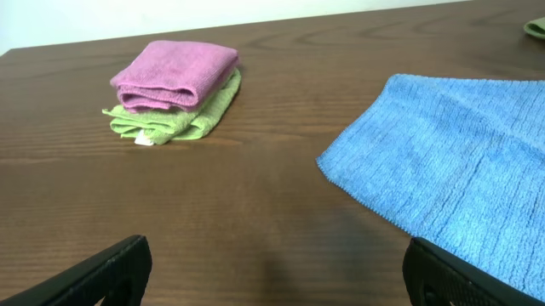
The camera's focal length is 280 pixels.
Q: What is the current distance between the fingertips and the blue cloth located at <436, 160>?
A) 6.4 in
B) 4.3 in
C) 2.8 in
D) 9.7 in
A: D
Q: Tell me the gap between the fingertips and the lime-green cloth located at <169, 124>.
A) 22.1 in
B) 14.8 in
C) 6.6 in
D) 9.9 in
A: D
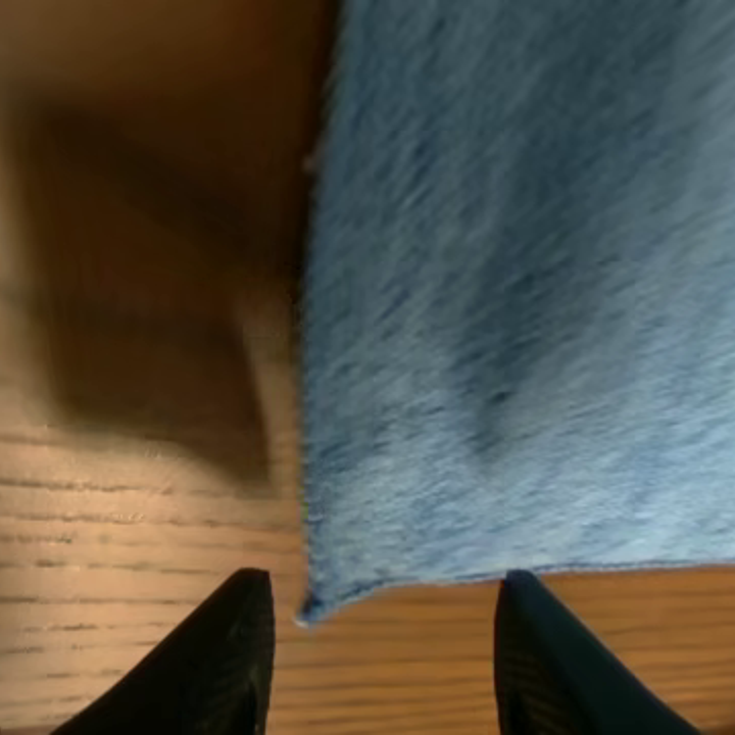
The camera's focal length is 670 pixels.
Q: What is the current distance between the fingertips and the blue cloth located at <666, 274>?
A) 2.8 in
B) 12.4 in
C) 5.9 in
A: A
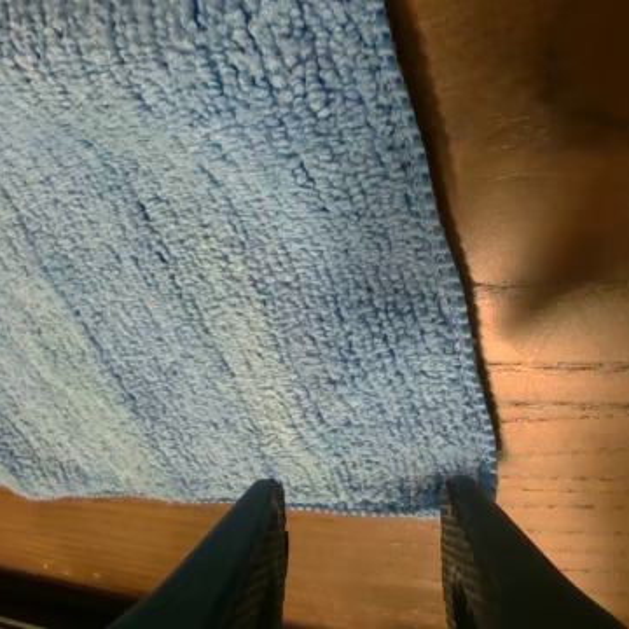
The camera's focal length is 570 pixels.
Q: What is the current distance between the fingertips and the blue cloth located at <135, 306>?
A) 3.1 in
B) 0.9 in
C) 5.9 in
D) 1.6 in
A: A
